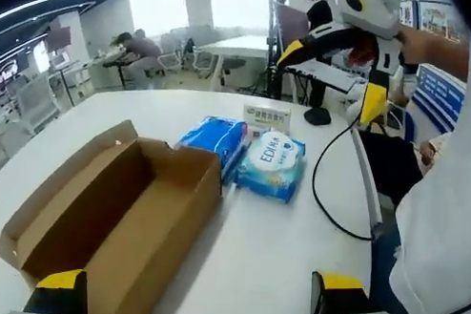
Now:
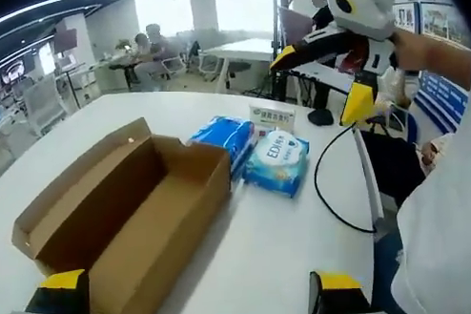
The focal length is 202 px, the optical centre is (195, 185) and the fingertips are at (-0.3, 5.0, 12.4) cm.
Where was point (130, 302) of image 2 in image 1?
[118, 311]
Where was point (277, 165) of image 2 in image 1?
[271, 170]
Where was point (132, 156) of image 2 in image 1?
[118, 159]
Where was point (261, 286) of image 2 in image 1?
[254, 294]
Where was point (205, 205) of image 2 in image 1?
[194, 212]
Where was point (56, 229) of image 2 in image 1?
[43, 236]
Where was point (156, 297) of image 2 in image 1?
[145, 305]
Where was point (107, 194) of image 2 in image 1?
[92, 201]
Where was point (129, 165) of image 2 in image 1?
[115, 169]
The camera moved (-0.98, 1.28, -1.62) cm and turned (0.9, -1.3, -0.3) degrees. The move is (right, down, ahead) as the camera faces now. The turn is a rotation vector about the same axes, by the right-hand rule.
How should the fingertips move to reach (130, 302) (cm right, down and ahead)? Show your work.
Match in image 1: (118, 311)
Lens distortion: too large to triangulate
Estimated depth ~ 16.5 cm
Right of the camera ~ -6.4 cm
Down from the camera ~ 11.3 cm
From the fingertips = (right, down, depth) - fingertips = (-6.4, 11.3, 16.5) - (-0.3, 5.0, 12.4) = (-6.1, 6.3, 4.1) cm
Would the fingertips close on that exact spot? no
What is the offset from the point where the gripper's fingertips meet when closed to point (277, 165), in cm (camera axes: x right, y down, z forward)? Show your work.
Match in image 1: (271, 170)
Lens distortion: small
With the camera's turn undone = (271, 170) rotated by (-0.9, 1.3, 0.3) degrees = (276, 173)
Disparity in y = 173 - 165 = 8 px, too small to triangulate
Estimated depth ~ 31.0 cm
Right of the camera ~ 13.5 cm
Down from the camera ~ -3.3 cm
From the fingertips = (right, down, depth) - fingertips = (13.5, -3.3, 31.0) - (-0.3, 5.0, 12.4) = (13.8, -8.3, 18.6) cm
Would the fingertips close on that exact spot? no
